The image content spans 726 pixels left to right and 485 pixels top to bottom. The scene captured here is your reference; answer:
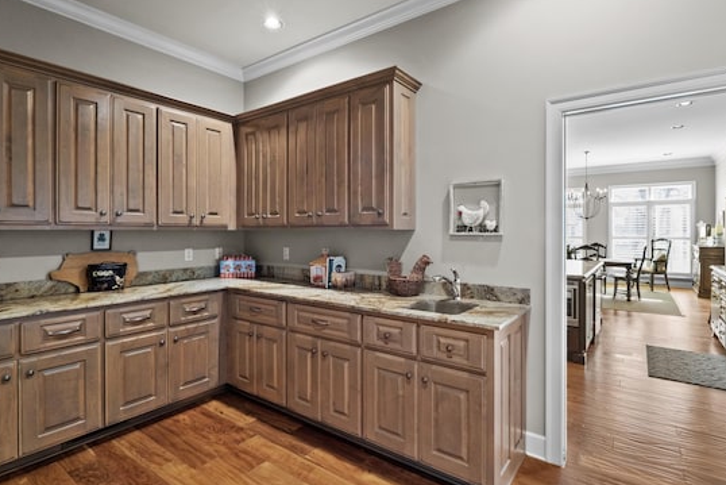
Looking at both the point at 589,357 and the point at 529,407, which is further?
the point at 589,357

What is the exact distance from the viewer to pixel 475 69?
2613mm

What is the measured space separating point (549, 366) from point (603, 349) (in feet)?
9.04

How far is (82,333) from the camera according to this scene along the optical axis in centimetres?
251

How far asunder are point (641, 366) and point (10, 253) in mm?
5457

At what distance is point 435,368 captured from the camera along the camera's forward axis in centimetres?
214

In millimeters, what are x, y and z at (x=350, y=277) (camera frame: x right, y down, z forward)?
(-101, 282, 3226)

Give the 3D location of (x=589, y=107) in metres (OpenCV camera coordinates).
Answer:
(1.28, -0.77, 2.21)

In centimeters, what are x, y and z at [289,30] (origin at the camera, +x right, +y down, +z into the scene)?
(-61, -177, 329)

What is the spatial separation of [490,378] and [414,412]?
0.50 meters

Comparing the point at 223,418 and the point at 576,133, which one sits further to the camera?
the point at 576,133

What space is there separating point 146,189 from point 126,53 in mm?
1186

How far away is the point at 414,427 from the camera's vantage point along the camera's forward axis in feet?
7.28

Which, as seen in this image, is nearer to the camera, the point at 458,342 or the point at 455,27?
the point at 458,342

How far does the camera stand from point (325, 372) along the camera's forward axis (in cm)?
262

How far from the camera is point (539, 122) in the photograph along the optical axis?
2372mm

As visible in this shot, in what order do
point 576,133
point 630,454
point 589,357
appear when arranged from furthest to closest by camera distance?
point 576,133 → point 589,357 → point 630,454

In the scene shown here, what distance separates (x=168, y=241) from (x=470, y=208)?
2.65 metres

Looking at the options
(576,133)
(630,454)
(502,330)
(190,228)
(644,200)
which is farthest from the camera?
(644,200)

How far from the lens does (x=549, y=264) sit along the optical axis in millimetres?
2348

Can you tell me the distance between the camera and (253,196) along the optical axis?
142 inches

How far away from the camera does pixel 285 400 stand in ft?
9.45

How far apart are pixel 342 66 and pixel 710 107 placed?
186 inches
